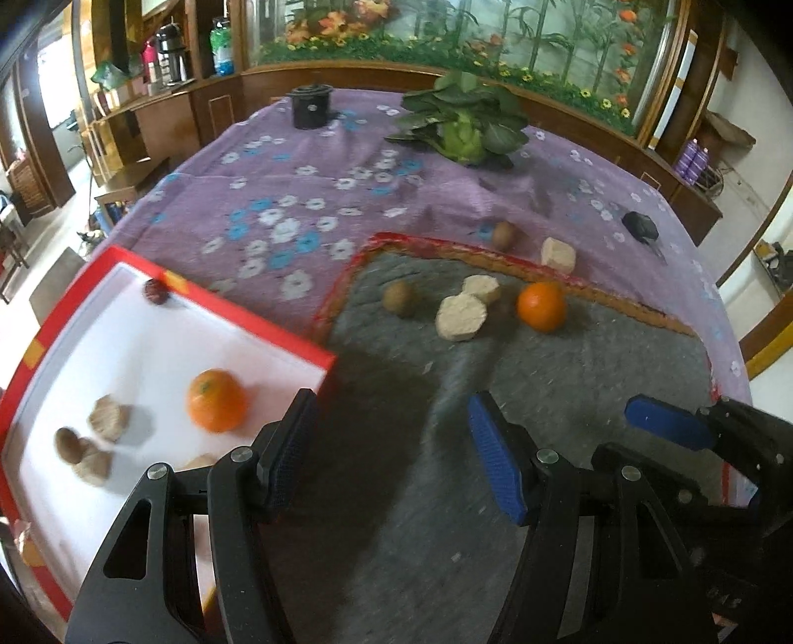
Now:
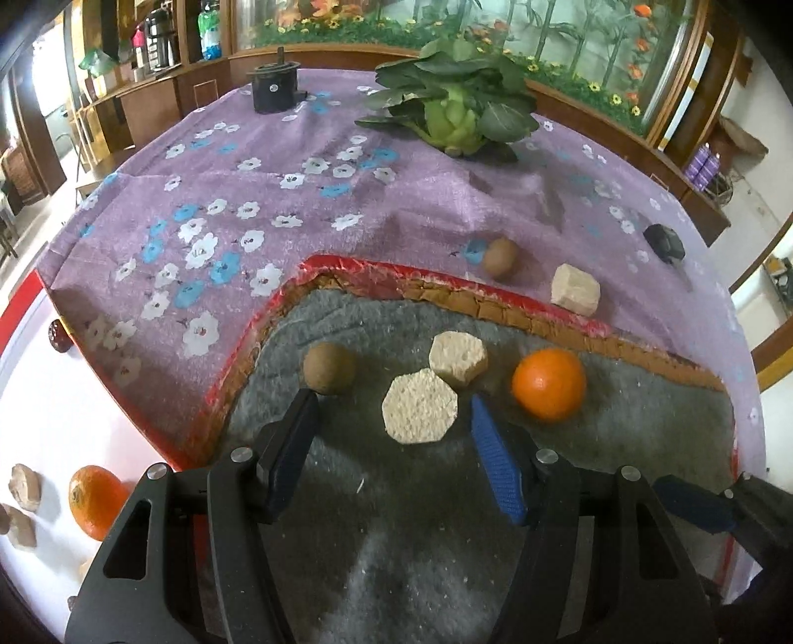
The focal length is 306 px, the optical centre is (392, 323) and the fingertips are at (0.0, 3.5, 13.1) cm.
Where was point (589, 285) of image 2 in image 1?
[567, 250]
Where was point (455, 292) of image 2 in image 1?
[475, 255]
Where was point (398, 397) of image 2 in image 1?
[448, 308]
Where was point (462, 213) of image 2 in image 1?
[475, 205]
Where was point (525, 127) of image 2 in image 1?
[517, 142]
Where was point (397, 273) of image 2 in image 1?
[436, 243]
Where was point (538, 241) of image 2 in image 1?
[530, 223]
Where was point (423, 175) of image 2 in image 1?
[444, 180]
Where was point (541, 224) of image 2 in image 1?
[533, 212]
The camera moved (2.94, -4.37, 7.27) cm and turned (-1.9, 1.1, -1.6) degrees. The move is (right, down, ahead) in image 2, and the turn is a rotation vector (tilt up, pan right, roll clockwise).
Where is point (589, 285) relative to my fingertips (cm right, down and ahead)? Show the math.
Match in image 1: (567, 250)
Lens distortion: too large to triangulate
Estimated depth ≈ 15.9 cm
Right of the camera ≈ 12.1 cm
Down from the camera ≈ -2.4 cm
Offset = (right, down, depth) − fingertips = (12.1, -2.4, 15.9) − (0.0, 3.5, 13.1) = (12.1, -5.9, 2.8) cm
Between the fingers? no
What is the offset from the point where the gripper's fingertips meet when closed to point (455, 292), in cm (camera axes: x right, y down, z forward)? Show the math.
Match in image 1: (475, 255)
Lens distortion: too large to triangulate
Estimated depth ≈ 15.9 cm
Right of the camera = (x − centre x) × depth / focal length = (455 − 392) × 15.9 / 306 = 3.3 cm
Down from the camera = (y − centre y) × depth / focal length = (292 − 323) × 15.9 / 306 = -1.6 cm
Offset = (right, down, depth) − fingertips = (3.3, -1.6, 15.9) − (0.0, 3.5, 13.1) = (3.3, -5.1, 2.8) cm
Between the fingers? no
